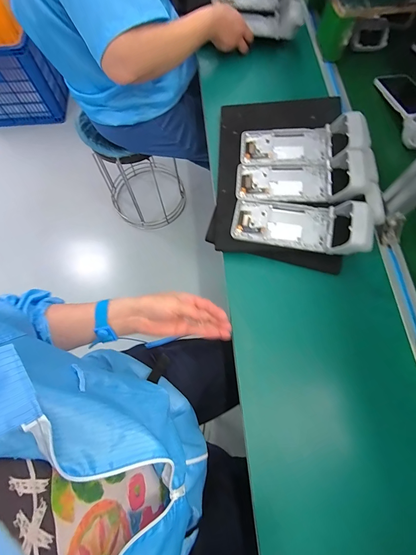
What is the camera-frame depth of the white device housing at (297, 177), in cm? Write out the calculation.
Edge pixels: (236, 191), (377, 172)
True span parallel to the image plane ≈ 26.5 cm
Span in pixels = sqrt((377 - 236)^2 + (191 - 172)^2) = 142 px
Focal length ≈ 280 px
Depth = focal length * true span / span in pixels = 280 * 26.5 / 142 = 52.3 cm
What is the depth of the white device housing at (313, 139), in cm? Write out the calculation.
Edge pixels: (239, 156), (369, 131)
True span parallel to the image plane ≈ 25.1 cm
Span in pixels = sqrt((369 - 239)^2 + (156 - 131)^2) = 132 px
Depth = focal length * true span / span in pixels = 280 * 25.1 / 132 = 53.2 cm
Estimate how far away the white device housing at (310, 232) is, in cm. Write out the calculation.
Edge pixels: (231, 228), (374, 228)
True span parallel to the image plane ≈ 25.5 cm
Span in pixels = 374 - 231 = 143 px
Depth = focal length * true span / span in pixels = 280 * 25.5 / 143 = 49.9 cm
